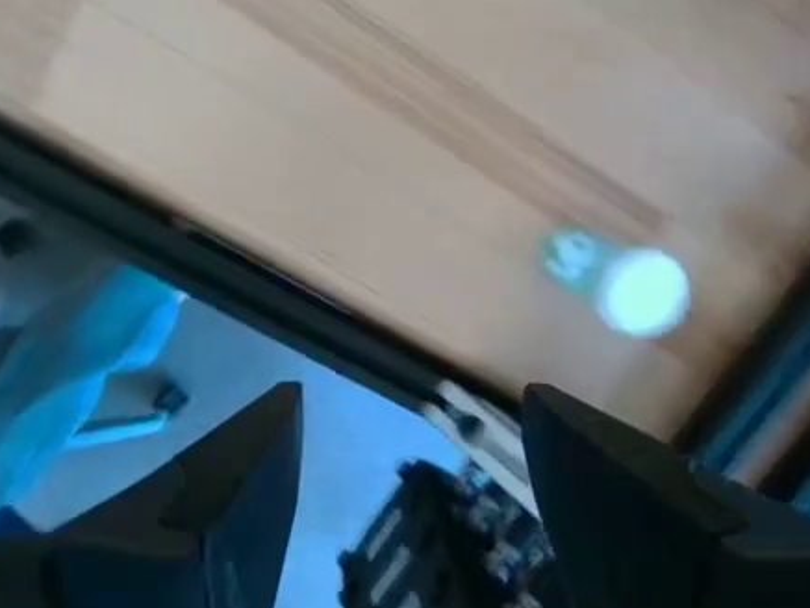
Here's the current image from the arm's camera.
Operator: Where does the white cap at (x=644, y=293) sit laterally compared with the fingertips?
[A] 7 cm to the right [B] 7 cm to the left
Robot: [A]
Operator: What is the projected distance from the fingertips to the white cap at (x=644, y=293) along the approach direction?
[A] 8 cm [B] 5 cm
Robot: [A]
